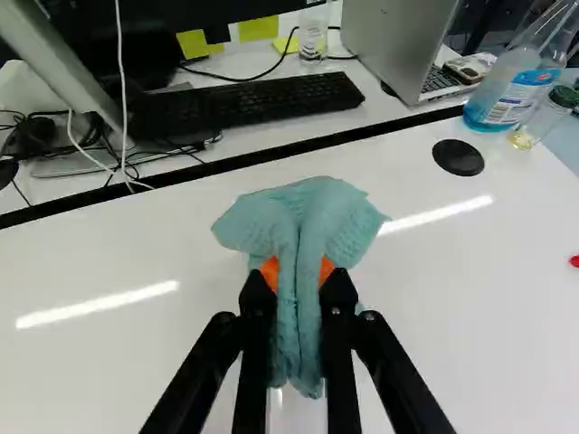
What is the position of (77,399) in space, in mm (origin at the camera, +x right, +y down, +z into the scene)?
(-245, 193, 227)

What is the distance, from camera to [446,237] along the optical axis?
12.47 inches

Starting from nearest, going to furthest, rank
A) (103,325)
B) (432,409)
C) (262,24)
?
(432,409)
(103,325)
(262,24)

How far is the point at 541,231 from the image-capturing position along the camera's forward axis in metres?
0.321

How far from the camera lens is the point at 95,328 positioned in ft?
0.862

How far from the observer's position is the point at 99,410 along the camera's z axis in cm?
22.3

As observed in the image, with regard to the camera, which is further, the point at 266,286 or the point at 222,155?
the point at 222,155

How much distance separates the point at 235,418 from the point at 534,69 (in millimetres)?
550

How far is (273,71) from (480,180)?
492 mm

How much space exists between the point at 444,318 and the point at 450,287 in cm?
4.3

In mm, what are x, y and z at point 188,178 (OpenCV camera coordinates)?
(-196, -84, 387)

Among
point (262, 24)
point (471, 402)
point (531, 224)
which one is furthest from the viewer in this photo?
point (262, 24)

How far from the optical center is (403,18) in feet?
1.222

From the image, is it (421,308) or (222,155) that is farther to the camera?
(222,155)

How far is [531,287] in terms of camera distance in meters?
0.282

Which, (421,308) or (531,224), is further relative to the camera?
(531,224)

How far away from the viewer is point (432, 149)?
15.67 inches

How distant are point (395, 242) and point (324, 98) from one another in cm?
30.7

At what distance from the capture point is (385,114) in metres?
0.439

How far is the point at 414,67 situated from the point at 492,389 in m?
0.497

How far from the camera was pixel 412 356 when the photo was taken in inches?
9.71

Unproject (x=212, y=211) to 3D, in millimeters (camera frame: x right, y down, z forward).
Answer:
(-135, -23, 342)

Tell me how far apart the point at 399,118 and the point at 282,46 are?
0.375m
